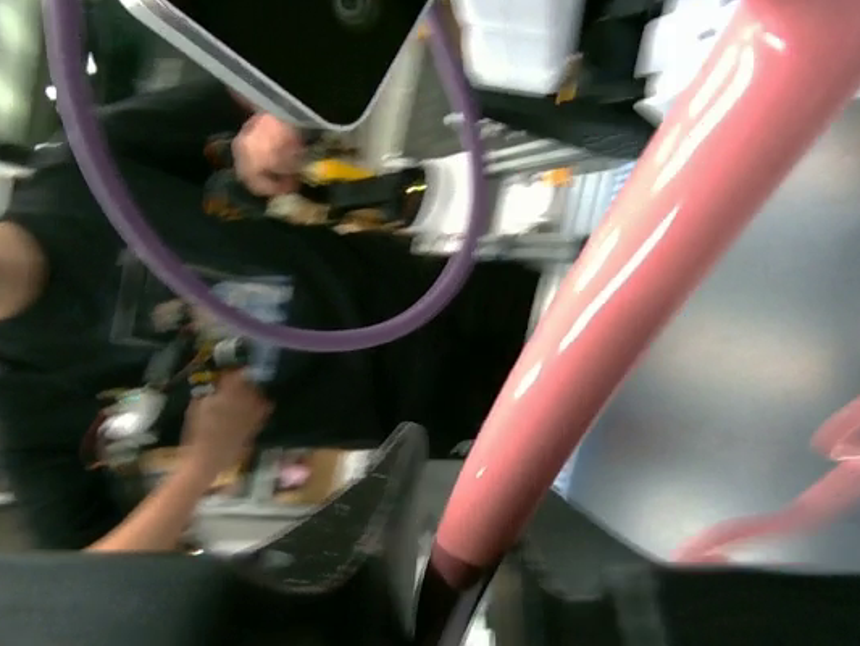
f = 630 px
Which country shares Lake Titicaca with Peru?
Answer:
Bolivia shares Lake Titicaca with Peru.
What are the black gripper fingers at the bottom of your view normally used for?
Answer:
Grasping and holding objects.
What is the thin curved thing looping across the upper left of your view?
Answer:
It is a purple loop that looks like a cable or tube.
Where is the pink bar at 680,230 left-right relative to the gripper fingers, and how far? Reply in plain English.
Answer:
The sideways correction needed to align the end effector with the pink bar at 680,230 is 2.4 centimeters to the right.
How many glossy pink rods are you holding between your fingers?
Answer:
You are holding one glossy pink rod.
